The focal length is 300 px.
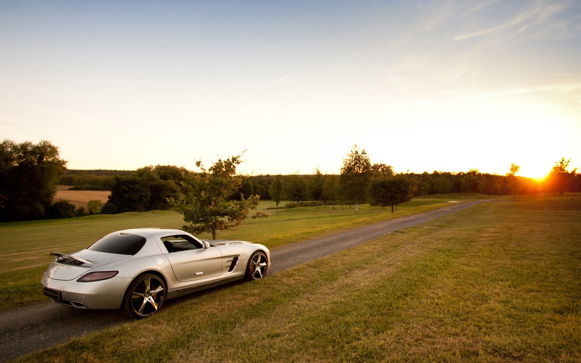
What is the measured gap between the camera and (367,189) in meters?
42.7

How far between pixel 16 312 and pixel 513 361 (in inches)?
326

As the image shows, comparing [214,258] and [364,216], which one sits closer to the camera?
[214,258]

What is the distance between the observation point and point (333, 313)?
5.26 meters

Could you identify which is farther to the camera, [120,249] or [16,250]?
[16,250]

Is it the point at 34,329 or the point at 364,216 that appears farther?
the point at 364,216

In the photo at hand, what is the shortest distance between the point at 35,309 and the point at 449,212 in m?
35.2

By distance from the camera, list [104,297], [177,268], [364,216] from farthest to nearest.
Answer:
[364,216] > [177,268] > [104,297]

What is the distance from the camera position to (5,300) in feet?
20.8

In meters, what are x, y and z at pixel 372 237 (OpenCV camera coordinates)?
(4.05, 2.78, 14.60)

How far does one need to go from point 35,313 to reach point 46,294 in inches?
36.1

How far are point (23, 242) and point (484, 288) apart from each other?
1215 inches

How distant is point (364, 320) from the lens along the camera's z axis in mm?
4934

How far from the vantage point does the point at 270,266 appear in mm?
9336

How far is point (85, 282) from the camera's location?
4.80 meters

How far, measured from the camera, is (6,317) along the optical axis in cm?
544

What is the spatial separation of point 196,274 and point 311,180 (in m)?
63.1

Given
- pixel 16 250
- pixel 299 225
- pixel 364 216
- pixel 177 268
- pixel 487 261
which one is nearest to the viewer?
pixel 177 268

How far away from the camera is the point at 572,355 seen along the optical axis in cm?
384

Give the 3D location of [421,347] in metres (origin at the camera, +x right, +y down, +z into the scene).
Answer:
(1.79, 2.28, 4.07)

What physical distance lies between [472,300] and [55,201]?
67.1 m

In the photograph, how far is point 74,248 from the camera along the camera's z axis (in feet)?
59.7

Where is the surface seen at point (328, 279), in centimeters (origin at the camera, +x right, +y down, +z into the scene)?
(97, 248, 753)
